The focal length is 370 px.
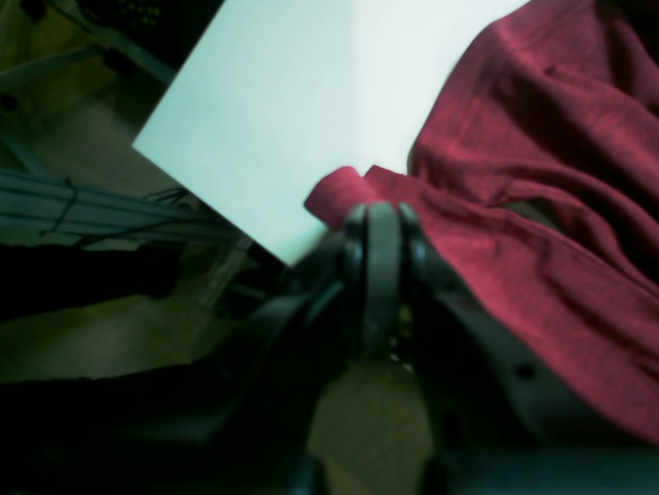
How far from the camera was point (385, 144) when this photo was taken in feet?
0.663

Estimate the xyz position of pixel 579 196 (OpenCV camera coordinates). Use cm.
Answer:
(12.5, -2.5, 17.3)

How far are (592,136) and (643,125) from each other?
0.081ft

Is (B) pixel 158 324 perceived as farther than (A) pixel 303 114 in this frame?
Yes

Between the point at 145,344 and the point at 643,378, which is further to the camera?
the point at 145,344

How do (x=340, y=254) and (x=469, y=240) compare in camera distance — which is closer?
(x=340, y=254)

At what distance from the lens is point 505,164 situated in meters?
0.181

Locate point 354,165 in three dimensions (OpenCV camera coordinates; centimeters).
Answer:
(1.4, -4.5, 20.6)

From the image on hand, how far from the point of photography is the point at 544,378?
0.191 ft

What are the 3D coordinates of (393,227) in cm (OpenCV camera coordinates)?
(1.8, -0.6, 10.3)

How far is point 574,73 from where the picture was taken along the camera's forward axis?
174mm

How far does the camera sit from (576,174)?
170mm

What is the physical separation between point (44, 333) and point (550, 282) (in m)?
1.514

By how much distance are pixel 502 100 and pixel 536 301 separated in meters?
0.106

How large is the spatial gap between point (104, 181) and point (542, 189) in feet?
4.364

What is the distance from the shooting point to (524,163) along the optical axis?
17.8 centimetres

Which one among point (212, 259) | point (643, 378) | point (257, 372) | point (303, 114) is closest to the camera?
point (257, 372)

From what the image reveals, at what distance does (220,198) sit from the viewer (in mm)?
227

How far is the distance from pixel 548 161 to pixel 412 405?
2.843 ft

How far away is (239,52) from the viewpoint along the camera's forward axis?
0.751 feet

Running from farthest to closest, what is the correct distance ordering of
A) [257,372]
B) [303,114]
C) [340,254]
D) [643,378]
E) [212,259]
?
[212,259] → [303,114] → [643,378] → [340,254] → [257,372]

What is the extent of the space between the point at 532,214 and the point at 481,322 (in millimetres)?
133

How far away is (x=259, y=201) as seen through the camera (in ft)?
0.722
